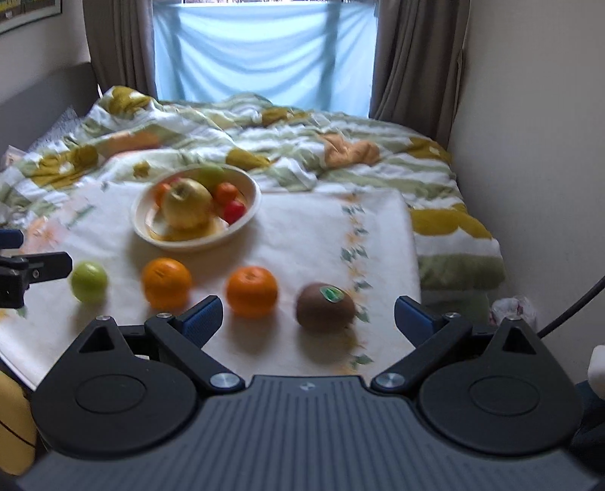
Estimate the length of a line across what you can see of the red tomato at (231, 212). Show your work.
Physical size ≈ 3.3 cm
Edges: (224, 220), (241, 203)
Size in the image = √((241 - 224)² + (220 - 203)²) = 24 px
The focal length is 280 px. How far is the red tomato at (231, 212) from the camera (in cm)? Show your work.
Depth = focal length · physical size / size in the image = 280 · 3.3 / 24 = 38.5 cm
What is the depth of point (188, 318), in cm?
9.4
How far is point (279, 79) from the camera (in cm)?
139.6
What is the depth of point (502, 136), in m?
0.753
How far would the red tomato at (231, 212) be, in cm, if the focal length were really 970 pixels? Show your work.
Depth = focal length · physical size / size in the image = 970 · 3.3 / 24 = 133.4 cm
